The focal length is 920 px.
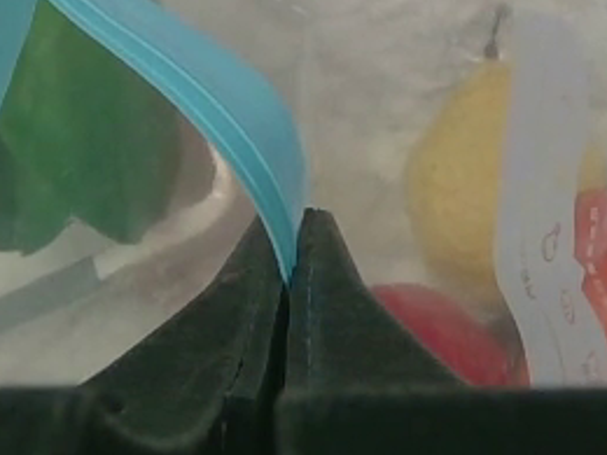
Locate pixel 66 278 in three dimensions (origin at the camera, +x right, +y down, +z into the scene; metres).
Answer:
(-0.090, 0.019, 0.356)

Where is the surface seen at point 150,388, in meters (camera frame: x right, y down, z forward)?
(-0.013, 0.014, 0.081)

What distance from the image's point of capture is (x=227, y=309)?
102 millimetres

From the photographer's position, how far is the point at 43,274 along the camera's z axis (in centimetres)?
35.6

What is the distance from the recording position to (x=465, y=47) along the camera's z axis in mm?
386

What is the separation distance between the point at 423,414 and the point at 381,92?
0.362 metres

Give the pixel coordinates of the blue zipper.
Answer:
(120, 12)

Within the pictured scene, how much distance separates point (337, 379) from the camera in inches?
3.28

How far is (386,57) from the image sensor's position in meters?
0.394

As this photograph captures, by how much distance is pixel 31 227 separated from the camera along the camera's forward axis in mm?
338

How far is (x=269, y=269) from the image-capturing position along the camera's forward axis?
0.117m

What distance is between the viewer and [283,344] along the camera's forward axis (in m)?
0.097
